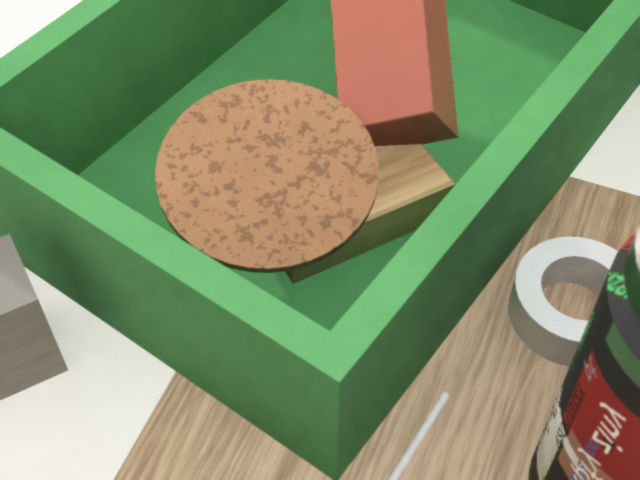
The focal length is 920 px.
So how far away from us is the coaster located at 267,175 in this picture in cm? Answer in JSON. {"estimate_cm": 37.1}
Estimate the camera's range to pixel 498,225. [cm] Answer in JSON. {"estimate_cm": 36.4}
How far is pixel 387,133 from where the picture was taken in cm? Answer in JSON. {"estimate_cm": 39.8}
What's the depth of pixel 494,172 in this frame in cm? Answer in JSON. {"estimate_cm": 34.0}
